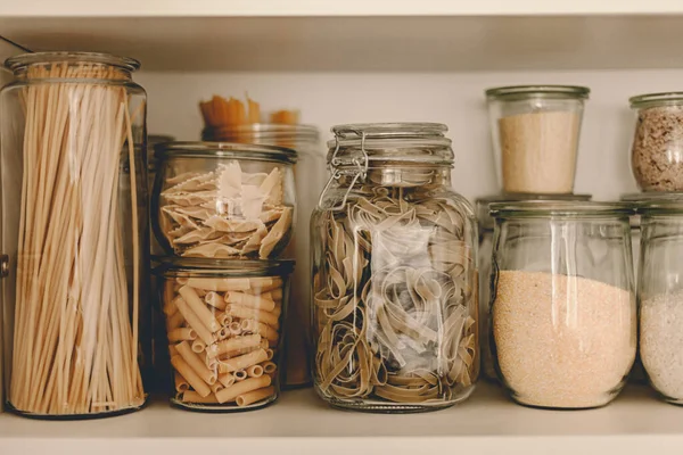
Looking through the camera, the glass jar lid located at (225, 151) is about 99.5 cm away.
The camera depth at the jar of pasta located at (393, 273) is 97.1 cm.
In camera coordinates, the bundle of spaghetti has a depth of 96.7 cm.
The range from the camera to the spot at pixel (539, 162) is 108.6 cm.
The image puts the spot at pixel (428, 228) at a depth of 98.0 cm.
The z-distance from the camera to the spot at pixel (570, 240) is 100.2 cm.
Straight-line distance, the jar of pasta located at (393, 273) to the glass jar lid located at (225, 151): 15.6 cm.
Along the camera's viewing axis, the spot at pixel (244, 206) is 98.5 cm out.
